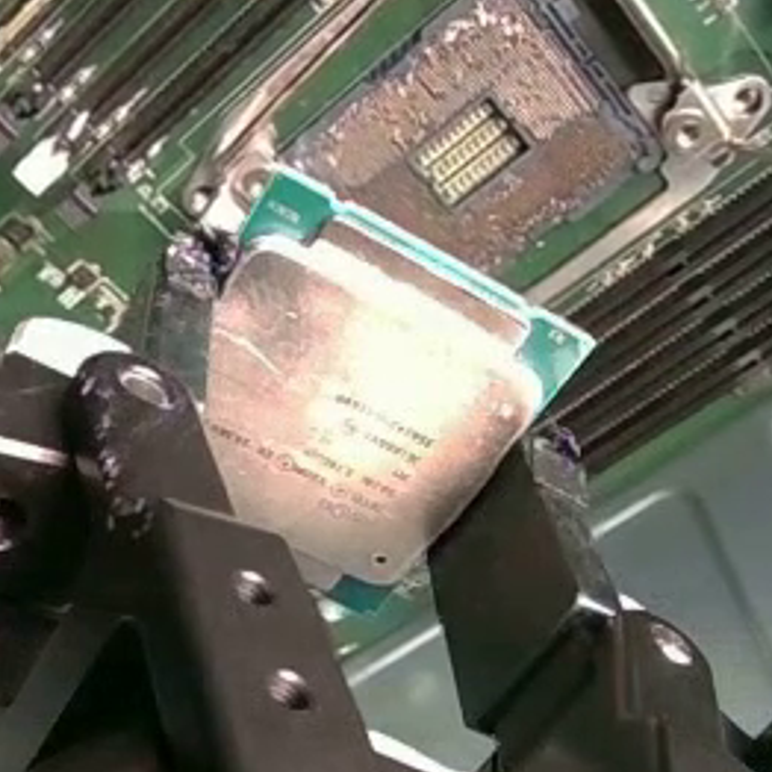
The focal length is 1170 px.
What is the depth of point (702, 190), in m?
0.24
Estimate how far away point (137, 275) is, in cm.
25.4
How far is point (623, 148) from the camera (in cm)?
23.2
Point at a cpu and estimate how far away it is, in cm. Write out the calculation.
Location: (363, 431)
Edges: (212, 318), (487, 478)
Apparent size = √((487 − 212)² + (478 − 318)²) = 318 px
True size ≈ 4.0 cm
Distance from the camera = focal length × true size ÷ apparent size = 1170 × 4.0 ÷ 318 = 14.7 cm
